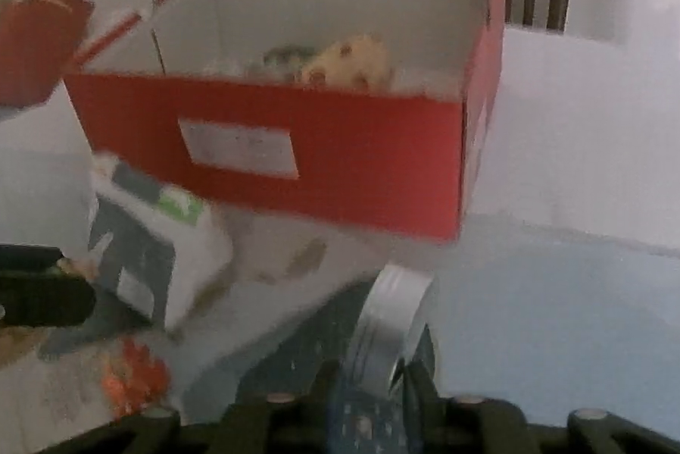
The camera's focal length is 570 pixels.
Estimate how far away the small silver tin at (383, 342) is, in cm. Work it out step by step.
Actual span: about 3.2 cm
Edges: (365, 391), (411, 270)
Span in pixels = sqrt((411 - 365)^2 + (391 - 270)^2) = 129 px
Distance from the camera = focal length * actual span / span in pixels = 570 * 3.2 / 129 = 14.1 cm
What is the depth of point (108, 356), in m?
0.303
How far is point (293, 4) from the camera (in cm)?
48.0
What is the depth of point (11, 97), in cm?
52.0
